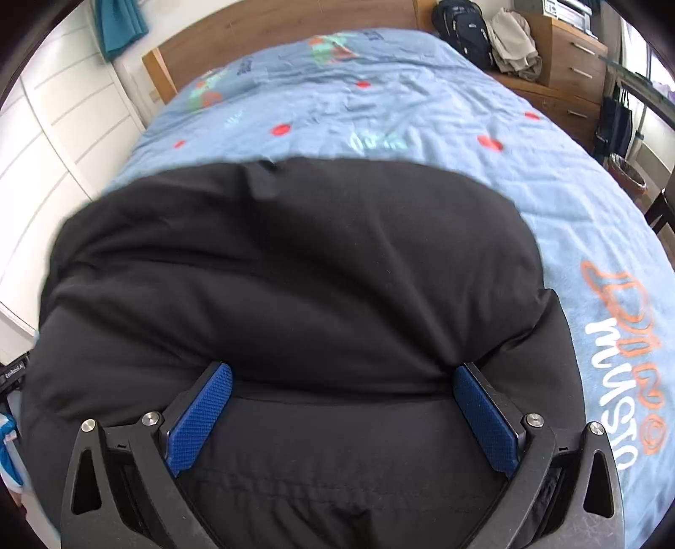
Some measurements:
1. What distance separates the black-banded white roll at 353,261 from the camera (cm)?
black-banded white roll not found
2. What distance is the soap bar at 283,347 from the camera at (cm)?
not in frame
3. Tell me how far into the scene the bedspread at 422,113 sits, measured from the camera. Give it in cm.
34.5 cm
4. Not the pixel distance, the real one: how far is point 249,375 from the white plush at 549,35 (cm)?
white plush not found
